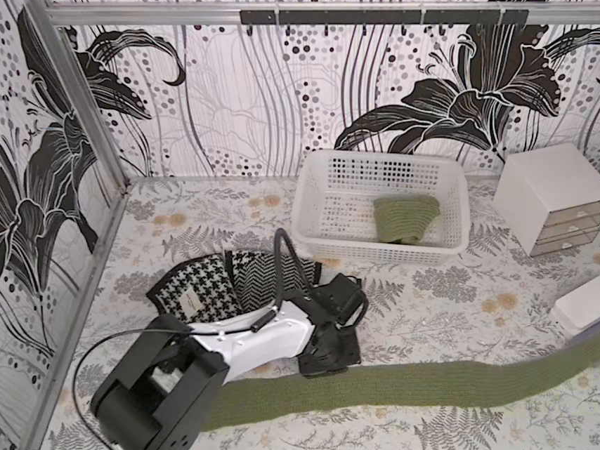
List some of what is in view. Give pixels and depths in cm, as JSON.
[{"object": "white mini drawer cabinet", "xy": [551, 197], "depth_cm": 101.0}, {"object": "white plastic laundry basket", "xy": [348, 205], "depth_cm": 117.8}]
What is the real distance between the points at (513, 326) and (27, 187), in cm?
92.9
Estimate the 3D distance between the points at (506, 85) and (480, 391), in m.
0.629
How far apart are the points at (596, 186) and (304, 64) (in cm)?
64.3
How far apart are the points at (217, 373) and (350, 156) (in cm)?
82.5
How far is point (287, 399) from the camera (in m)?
0.890
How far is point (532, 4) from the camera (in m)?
0.944
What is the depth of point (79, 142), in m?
1.110
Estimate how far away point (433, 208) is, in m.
1.083
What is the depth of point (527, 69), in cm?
105.5
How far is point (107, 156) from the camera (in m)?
1.185
